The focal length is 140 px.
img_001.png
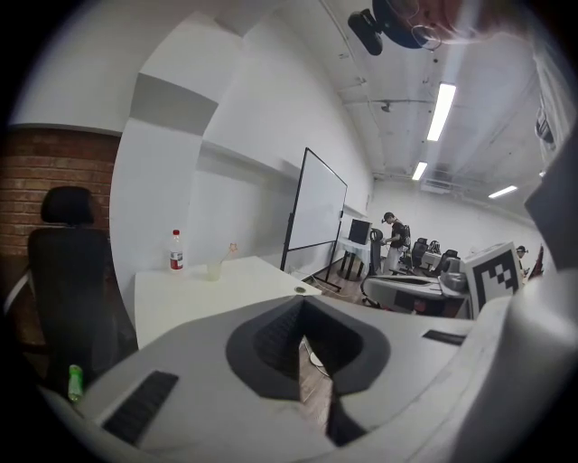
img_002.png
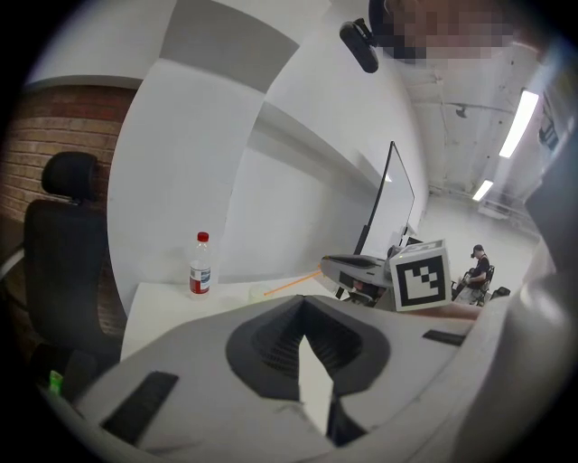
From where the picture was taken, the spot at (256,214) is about 2.1 ft away.
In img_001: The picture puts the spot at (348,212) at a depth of 9.5 ft.
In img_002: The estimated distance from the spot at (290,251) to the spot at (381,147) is 3.5 ft.
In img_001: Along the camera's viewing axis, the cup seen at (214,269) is 1.9 ft out.
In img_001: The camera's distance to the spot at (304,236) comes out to 4.2 ft.
